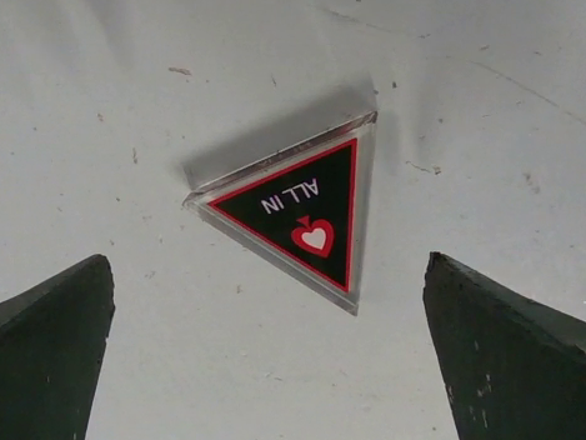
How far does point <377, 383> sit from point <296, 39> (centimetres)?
Around 13.4 cm.
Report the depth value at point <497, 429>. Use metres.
Around 0.104 m.
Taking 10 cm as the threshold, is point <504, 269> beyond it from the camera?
Yes.
